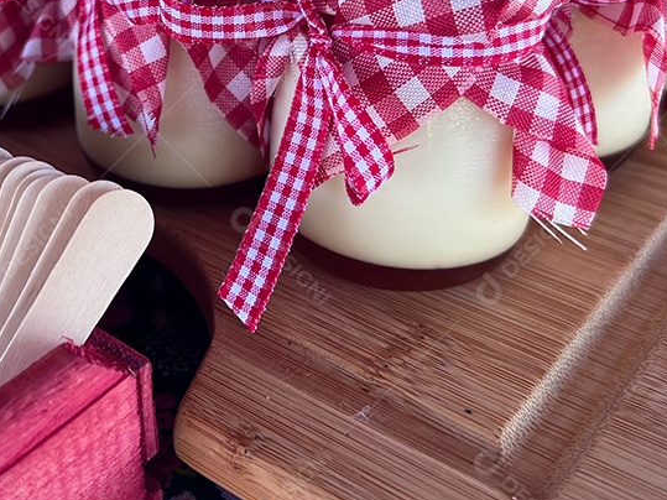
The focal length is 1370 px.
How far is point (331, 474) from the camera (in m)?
0.287
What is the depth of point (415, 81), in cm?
29.3
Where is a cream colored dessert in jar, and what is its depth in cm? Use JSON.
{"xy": [427, 79], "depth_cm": 29.3}
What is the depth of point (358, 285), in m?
0.337
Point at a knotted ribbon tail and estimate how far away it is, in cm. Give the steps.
Location: (279, 207)
Edges: (240, 318), (311, 64)
Apparent size = √((311 - 240)² + (318 - 64)²) = 264 px
Actual size ≈ 5.9 cm
Depth = focal length · actual size / apparent size = 1370 · 5.9 / 264 = 30.6 cm
